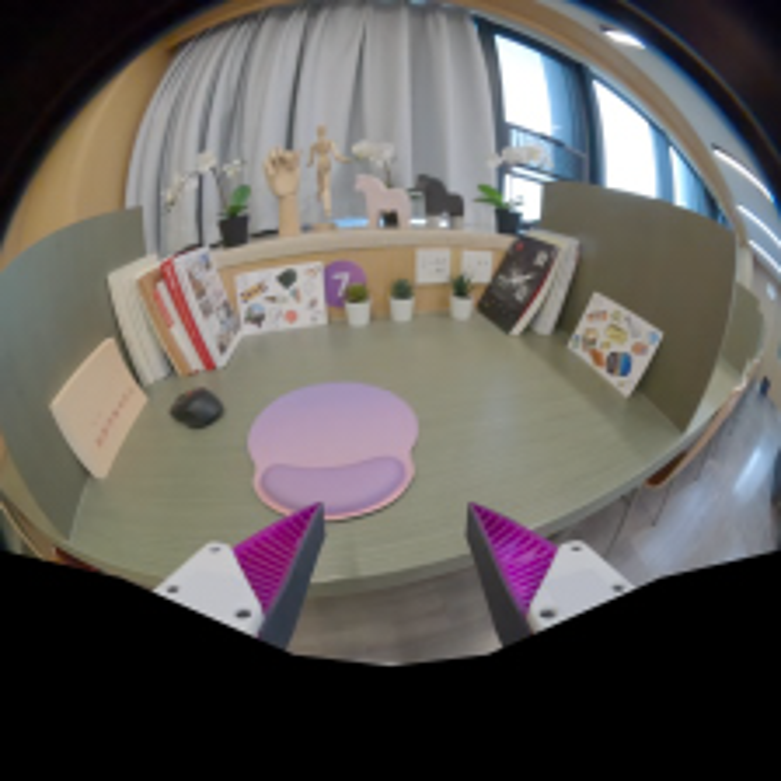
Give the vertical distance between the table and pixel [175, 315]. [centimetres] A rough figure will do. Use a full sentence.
Relative to the table, the height of pixel [175, 315] is 13 centimetres.
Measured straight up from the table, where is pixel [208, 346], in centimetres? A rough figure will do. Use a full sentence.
Relative to the table, the height of pixel [208, 346] is 5 centimetres.
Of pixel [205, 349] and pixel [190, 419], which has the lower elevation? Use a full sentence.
The one that's lower is pixel [190, 419].
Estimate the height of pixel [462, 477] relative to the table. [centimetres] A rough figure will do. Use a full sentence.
Relative to the table, the height of pixel [462, 477] is 0 centimetres.
